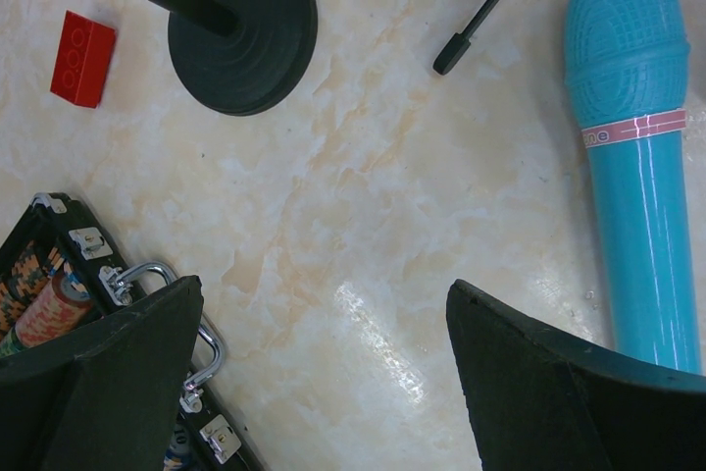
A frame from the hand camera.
the cyan microphone at (x=637, y=196) forward offset from the fingertips along the gripper's axis:
5 centimetres
the cyan microphone at (x=637, y=196) left/right of gripper:
right
